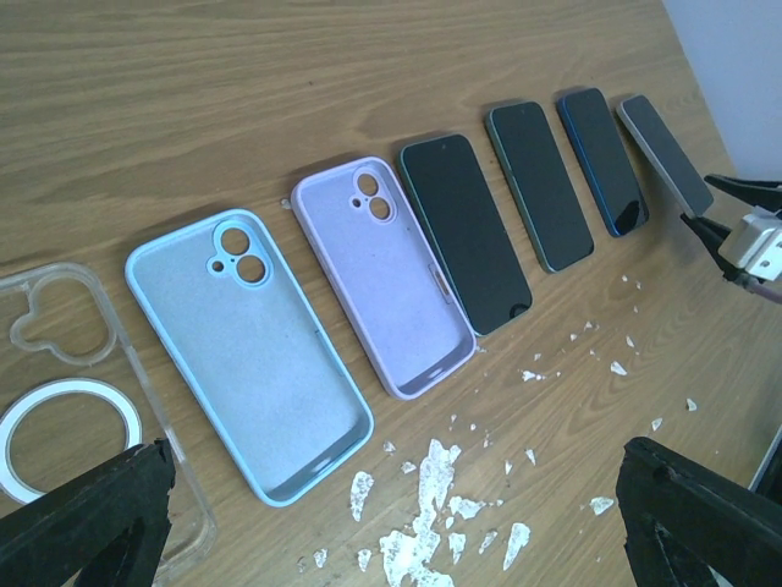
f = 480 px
Looking at the blue case at (253, 354), how wide is it? -> approx. 3.0 inches
Tell me the distance between the grey-edged phone at (519, 131) and the blue case at (253, 354). -> approx. 11.5 inches
Compute the depth of the blue case at (253, 354) in camera coordinates. -> approx. 10.2 inches
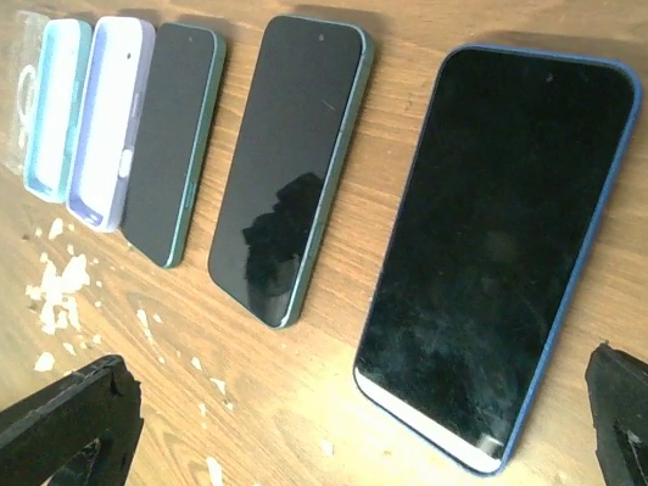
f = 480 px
Looking at the blue phone at (525, 138), how wide is it? -> approx. 2.8 inches
Tell me the distance between the phone case at (122, 46) and the grey-edged phone at (314, 62). -> approx. 8.1 inches
Compute the depth of the phone case at (122, 46) in camera coordinates. -> approx. 13.6 inches
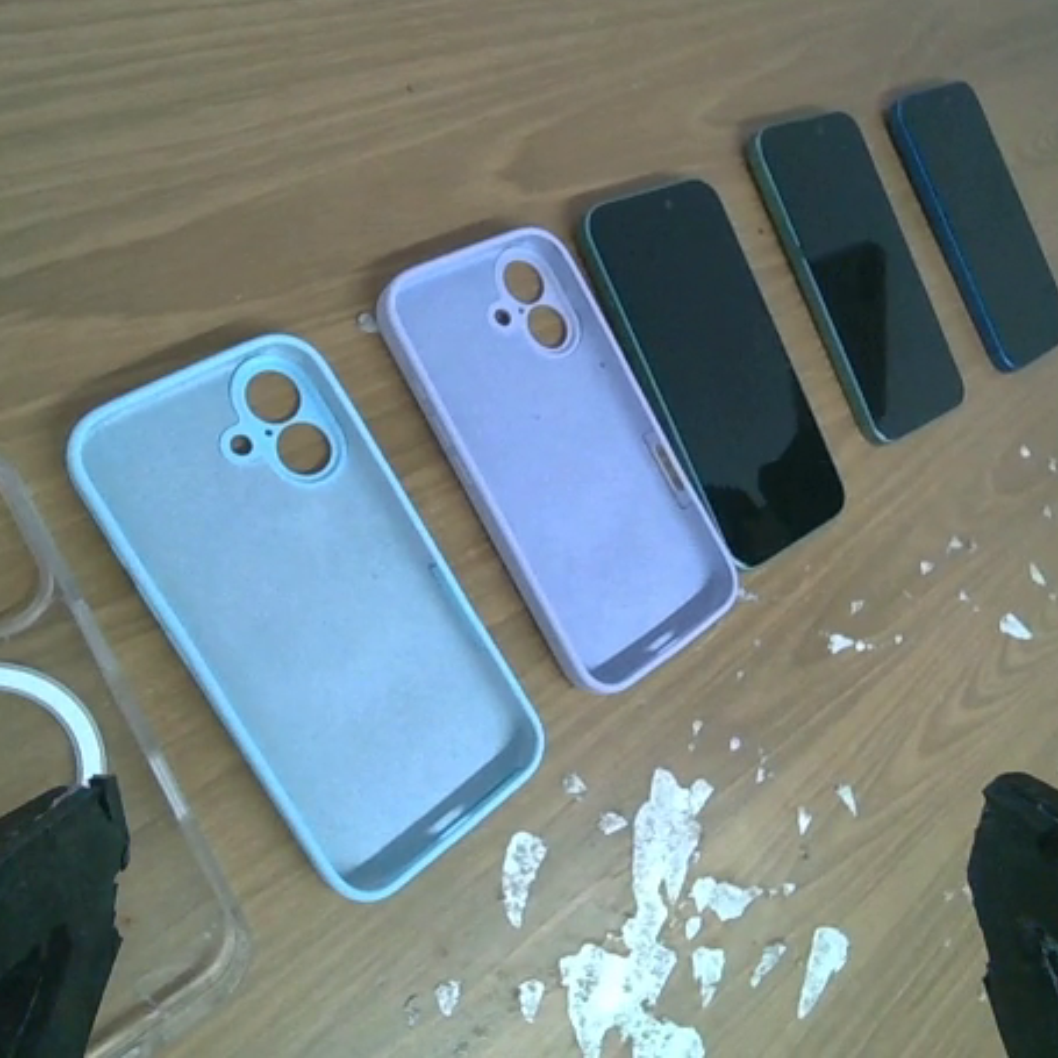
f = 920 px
Tell me the distance between the grey-edged phone at (842, 238) and the blue case at (303, 594). -> approx. 11.2 inches
Compute the depth of the grey-edged phone at (842, 238) in camera coordinates. -> approx. 15.7 inches
